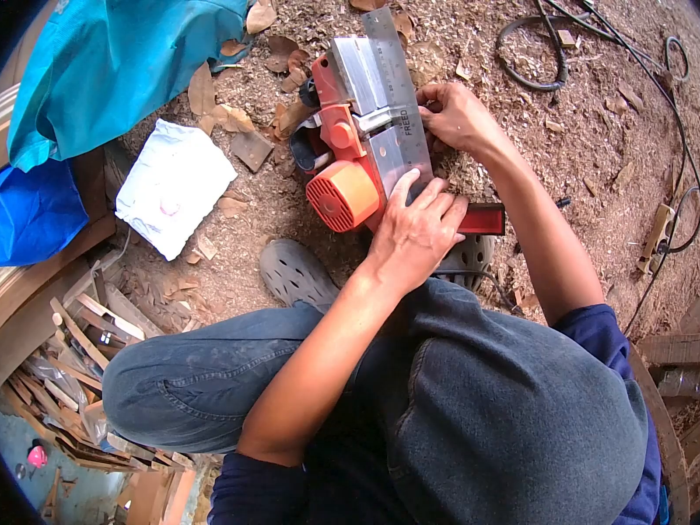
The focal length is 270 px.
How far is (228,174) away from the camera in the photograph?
0.418 metres

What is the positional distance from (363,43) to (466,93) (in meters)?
0.133

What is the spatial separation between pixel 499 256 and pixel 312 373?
363mm

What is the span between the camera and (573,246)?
22.1 cm

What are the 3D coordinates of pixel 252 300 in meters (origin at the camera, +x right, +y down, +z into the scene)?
(-0.228, 0.088, 0.595)

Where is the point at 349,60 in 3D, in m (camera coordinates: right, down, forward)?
(-0.005, -0.207, 0.219)

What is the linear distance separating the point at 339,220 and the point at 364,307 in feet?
0.322

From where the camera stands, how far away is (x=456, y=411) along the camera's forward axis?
4.41 inches

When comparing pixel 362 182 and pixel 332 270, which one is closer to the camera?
pixel 362 182

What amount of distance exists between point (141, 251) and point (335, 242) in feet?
1.896

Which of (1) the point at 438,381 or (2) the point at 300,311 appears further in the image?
(2) the point at 300,311

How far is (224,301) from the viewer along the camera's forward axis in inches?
24.55

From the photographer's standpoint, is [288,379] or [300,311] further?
[300,311]

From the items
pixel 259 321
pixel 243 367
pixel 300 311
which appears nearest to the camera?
pixel 243 367

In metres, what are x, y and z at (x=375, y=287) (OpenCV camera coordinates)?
(0.028, 0.027, 0.287)

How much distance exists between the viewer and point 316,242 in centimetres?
47.7

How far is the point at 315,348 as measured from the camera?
27.6 cm

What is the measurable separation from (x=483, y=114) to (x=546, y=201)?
121 mm

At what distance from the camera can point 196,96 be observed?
0.329m

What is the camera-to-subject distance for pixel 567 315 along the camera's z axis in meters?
0.233

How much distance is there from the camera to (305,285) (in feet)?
1.540

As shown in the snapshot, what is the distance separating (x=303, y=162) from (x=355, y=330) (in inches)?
7.78

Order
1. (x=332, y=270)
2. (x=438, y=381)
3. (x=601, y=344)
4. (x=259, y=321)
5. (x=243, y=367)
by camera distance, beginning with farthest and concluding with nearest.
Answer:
(x=332, y=270), (x=259, y=321), (x=243, y=367), (x=601, y=344), (x=438, y=381)
